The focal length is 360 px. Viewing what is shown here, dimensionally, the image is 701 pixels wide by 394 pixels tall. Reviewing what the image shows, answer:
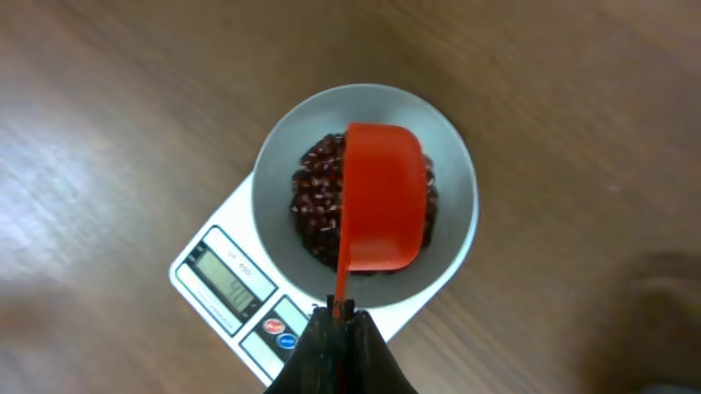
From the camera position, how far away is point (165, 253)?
0.291m

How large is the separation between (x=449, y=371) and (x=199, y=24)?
343 millimetres

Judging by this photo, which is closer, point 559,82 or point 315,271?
point 315,271

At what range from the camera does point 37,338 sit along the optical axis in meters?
0.301

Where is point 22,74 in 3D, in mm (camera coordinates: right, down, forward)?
(-294, -110, 318)

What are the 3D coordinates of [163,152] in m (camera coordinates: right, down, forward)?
(-0.154, -0.037, 0.297)

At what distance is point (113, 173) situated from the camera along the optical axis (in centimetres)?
30.1

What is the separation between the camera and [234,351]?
0.265m

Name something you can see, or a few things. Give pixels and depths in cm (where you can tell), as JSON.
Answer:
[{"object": "red scoop", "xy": [382, 197]}, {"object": "beans", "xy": [318, 203], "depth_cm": 22.2}]

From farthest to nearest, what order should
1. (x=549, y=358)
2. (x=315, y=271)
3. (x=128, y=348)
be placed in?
(x=128, y=348)
(x=549, y=358)
(x=315, y=271)

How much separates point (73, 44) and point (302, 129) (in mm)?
260

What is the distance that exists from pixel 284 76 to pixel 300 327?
0.196 m

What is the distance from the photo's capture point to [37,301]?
11.93 inches

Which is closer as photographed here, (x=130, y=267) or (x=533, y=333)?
(x=533, y=333)

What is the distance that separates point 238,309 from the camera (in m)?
0.263

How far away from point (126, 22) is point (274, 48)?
0.455ft

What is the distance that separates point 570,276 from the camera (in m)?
0.254

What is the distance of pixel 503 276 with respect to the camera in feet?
0.849
